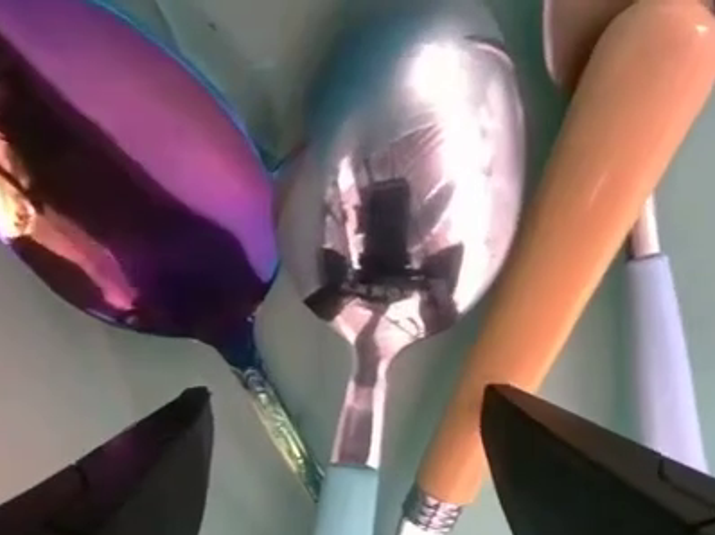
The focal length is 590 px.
Query: How would you describe where the orange-handled utensil seen at <579, 214> is, relative to the fingers, on all three gripper axes?
Result: 3.6 cm to the right, 3.8 cm up and 0.2 cm forward
Query: With depth held fixed, what translation aligns the gripper with the silver spoon seen at <390, 198>?
Result: 0.3 cm to the right and 4.2 cm up
Query: What side-to-side motion aligns the claw with the purple spoon seen at <94, 180>?
Result: 4.3 cm to the left
Query: Give the depth of the purple spoon seen at <94, 180> relative to the camera.
Result: 8.9 cm
Query: In the gripper's frame of reference, is the purple spoon seen at <94, 180> up or down from the jaws' axis, and how much?
Result: 4.5 cm up
